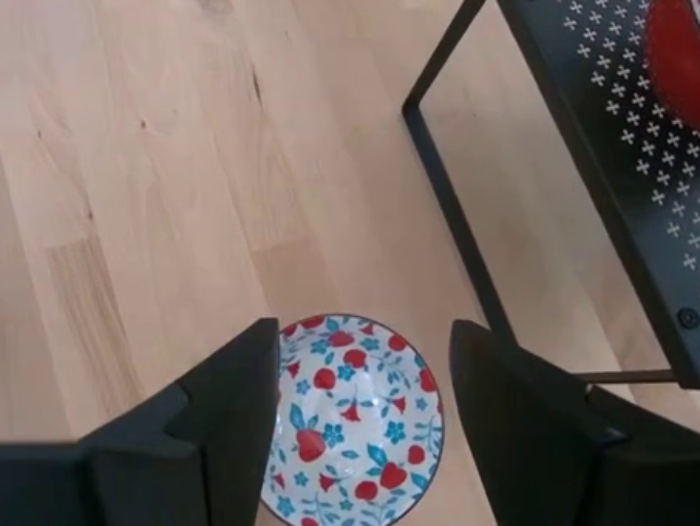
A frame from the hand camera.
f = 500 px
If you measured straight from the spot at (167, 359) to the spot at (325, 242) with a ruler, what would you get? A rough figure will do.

~0.13 meters

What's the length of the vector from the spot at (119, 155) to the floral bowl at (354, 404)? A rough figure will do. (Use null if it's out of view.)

~0.24 meters

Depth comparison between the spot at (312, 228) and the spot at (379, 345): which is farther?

the spot at (312, 228)

